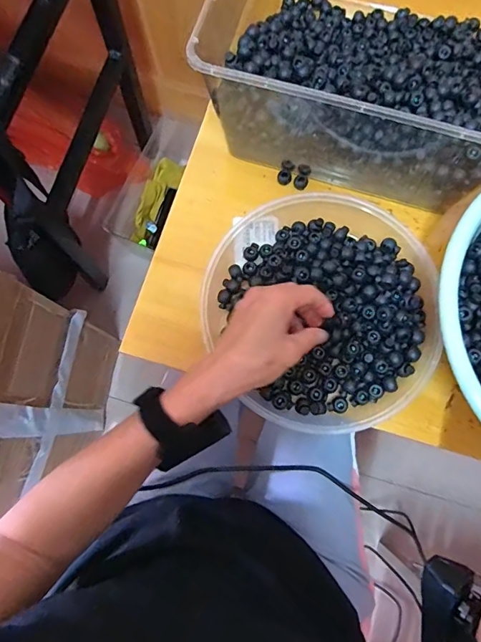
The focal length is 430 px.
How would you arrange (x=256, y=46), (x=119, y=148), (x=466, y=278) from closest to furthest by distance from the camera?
(x=466, y=278) < (x=256, y=46) < (x=119, y=148)

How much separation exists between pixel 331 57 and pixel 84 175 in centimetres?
71.7

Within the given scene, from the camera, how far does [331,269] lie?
1.407ft

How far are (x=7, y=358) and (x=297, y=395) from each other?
379 mm

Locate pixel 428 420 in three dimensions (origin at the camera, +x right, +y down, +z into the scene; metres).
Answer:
(0.184, 0.098, 0.421)

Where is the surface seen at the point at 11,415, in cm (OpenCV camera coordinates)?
(-30.5, 12.5, 57.2)

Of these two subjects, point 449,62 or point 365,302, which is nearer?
point 365,302

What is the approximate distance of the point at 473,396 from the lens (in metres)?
0.337

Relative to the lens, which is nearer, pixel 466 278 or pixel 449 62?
pixel 466 278

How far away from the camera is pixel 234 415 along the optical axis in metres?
0.537

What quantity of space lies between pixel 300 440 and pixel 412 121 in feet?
1.130

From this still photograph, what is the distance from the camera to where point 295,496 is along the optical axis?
0.493 metres

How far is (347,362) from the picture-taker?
42.1 cm

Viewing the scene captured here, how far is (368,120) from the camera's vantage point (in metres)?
0.429

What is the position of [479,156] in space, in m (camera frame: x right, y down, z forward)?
(0.222, -0.153, 0.399)

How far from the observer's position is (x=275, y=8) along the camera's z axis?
1.734 feet

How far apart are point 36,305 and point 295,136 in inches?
16.60

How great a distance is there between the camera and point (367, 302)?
42.2 centimetres

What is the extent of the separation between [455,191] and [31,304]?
54.2cm

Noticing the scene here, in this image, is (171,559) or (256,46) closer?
(171,559)

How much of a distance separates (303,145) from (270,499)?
1.264 feet

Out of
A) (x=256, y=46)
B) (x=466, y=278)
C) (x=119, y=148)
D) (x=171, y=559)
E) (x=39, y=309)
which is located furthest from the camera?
(x=119, y=148)

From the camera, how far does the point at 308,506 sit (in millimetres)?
486
